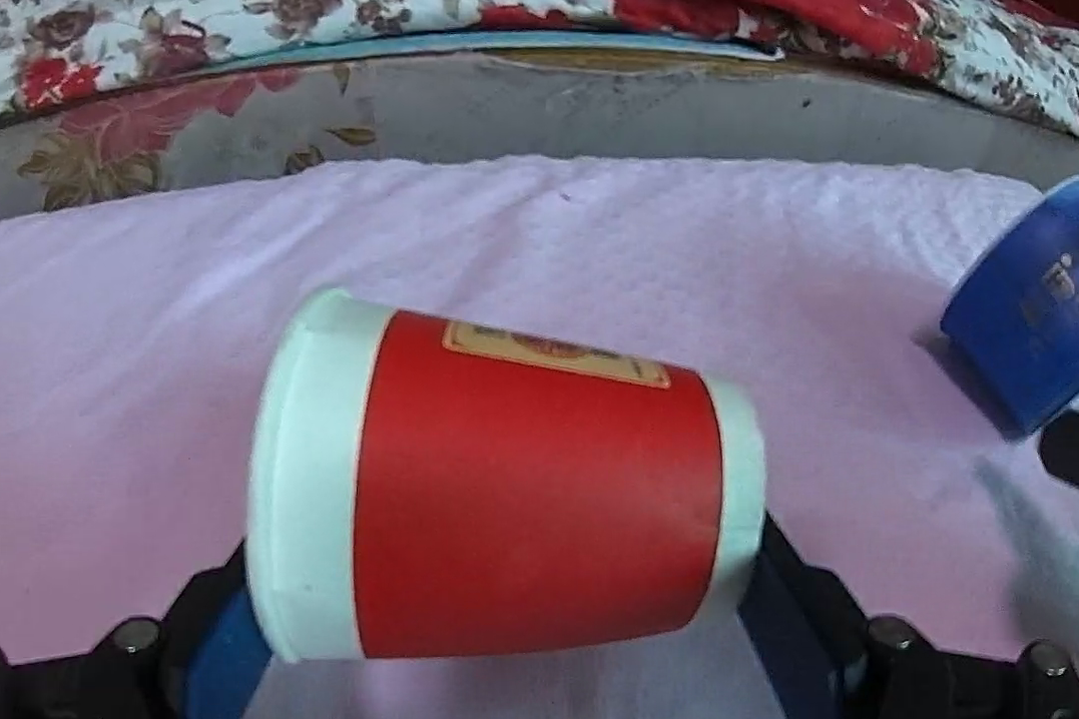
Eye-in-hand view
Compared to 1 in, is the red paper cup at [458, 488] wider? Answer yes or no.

yes

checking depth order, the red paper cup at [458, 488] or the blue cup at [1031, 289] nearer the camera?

the red paper cup

